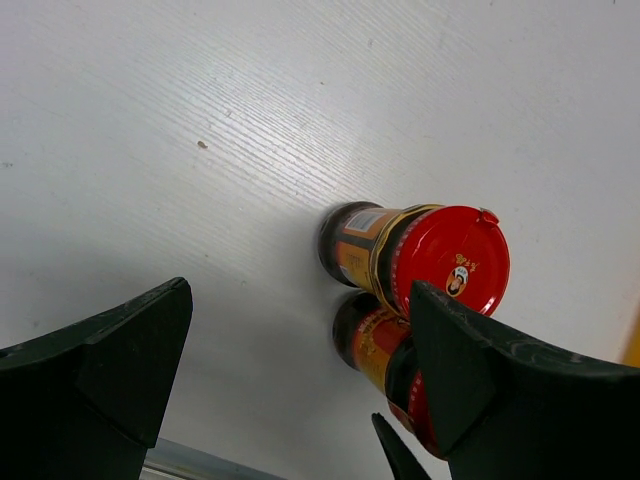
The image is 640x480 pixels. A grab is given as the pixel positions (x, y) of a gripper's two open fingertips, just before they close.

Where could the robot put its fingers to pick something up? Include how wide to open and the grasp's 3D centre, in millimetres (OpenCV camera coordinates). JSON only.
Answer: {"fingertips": [[411, 297], [444, 183]], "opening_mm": 65, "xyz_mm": [64, -1, 216]}

